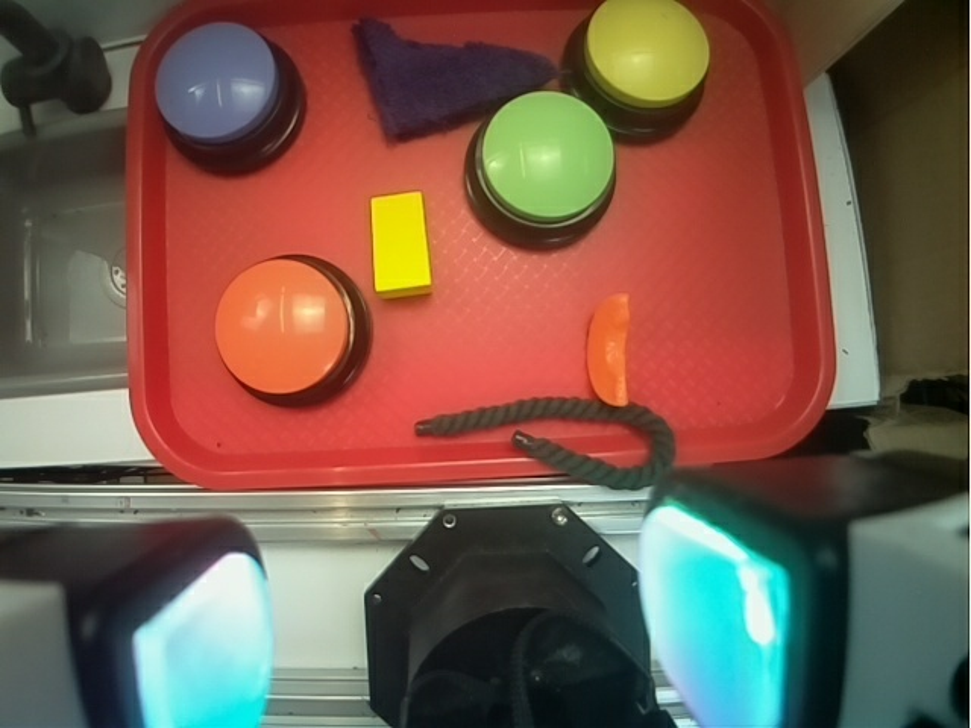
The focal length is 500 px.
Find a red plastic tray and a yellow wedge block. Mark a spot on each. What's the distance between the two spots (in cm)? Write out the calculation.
Red plastic tray: pixel (454, 446), depth: about 27.8 cm
Yellow wedge block: pixel (399, 243), depth: about 27.4 cm
Offset across the image: about 11.6 cm
Depth offset = 27.8 - 27.4 = 0.4 cm
Total distance = sqrt(offset across the image^2 + depth offset^2) = sqrt(11.6^2 + 0.4^2) = 11.6 cm
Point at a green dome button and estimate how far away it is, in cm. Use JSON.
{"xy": [543, 161], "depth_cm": 25.3}
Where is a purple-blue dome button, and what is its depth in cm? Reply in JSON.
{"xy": [223, 91], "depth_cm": 26.1}
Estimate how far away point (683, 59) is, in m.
0.259
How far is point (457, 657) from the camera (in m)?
0.191
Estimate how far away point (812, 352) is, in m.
0.277
